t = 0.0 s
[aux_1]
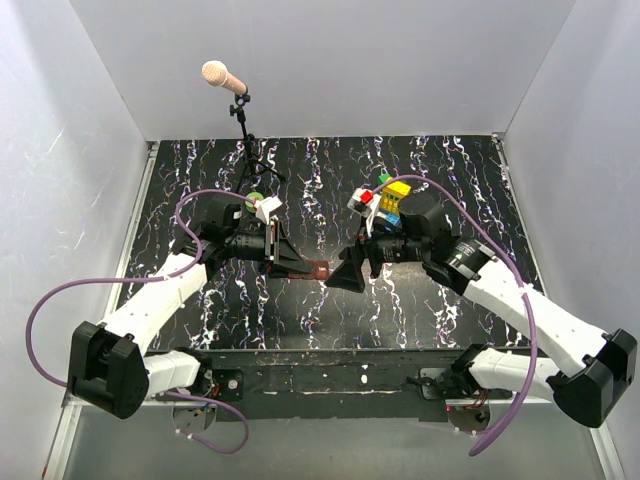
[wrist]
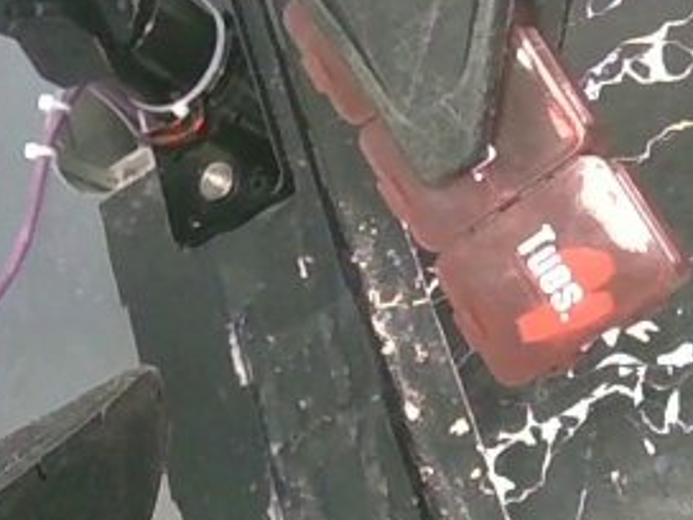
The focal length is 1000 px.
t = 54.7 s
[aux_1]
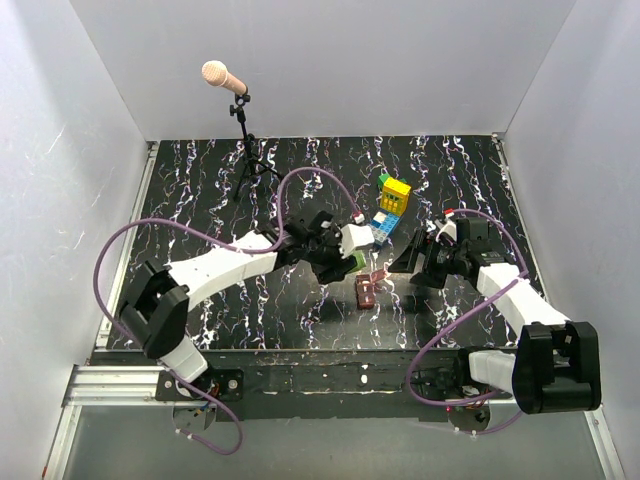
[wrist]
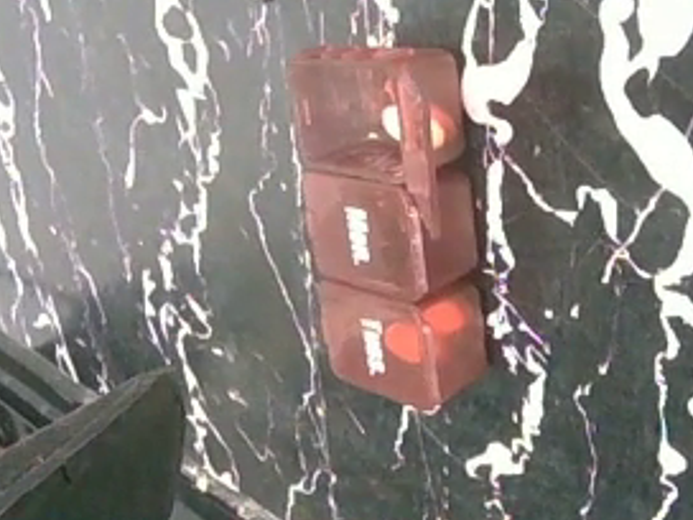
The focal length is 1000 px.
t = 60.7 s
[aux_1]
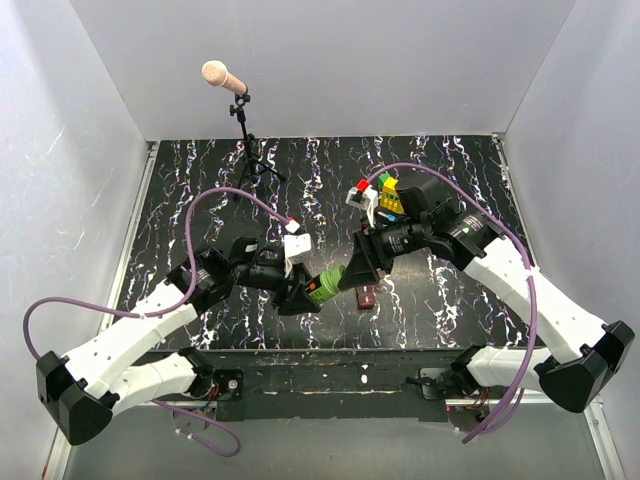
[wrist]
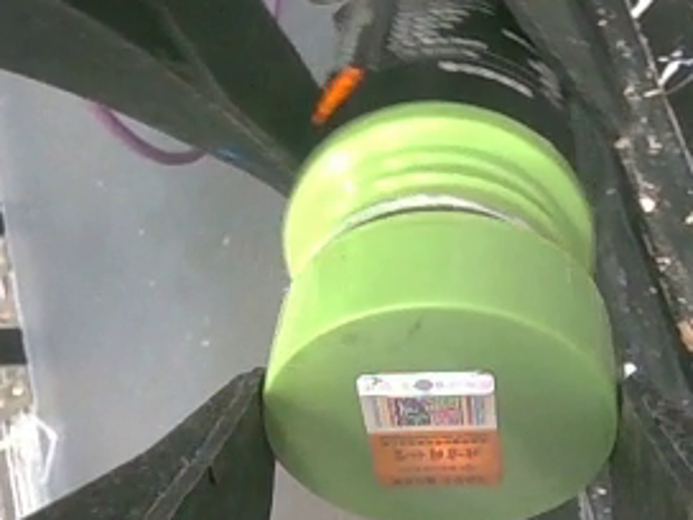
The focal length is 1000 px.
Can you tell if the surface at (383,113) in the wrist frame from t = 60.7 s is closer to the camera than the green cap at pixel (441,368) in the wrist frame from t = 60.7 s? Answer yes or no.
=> No.
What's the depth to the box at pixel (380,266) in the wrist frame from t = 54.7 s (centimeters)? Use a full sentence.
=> The distance from the camera to the box at pixel (380,266) in the wrist frame from t = 54.7 s is 23.6 cm.
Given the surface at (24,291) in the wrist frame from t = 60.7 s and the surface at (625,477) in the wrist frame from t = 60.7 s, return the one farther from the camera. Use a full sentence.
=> Between the surface at (625,477) in the wrist frame from t = 60.7 s and the surface at (24,291) in the wrist frame from t = 60.7 s, the one that lies farther from the camera is the surface at (24,291) in the wrist frame from t = 60.7 s.
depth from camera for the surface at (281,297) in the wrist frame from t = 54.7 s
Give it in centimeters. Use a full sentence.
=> From where the picture was taken, the surface at (281,297) in the wrist frame from t = 54.7 s is about 32.0 cm away.
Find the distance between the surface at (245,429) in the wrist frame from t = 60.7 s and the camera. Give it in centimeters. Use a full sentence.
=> From the lens, the surface at (245,429) in the wrist frame from t = 60.7 s is about 12.6 cm away.
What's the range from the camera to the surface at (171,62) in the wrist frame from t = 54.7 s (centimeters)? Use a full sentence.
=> Looking through the camera, the surface at (171,62) in the wrist frame from t = 54.7 s is about 32.4 cm away.
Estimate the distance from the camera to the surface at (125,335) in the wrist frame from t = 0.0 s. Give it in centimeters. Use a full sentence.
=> From the lens, the surface at (125,335) in the wrist frame from t = 0.0 s is about 52.2 cm away.
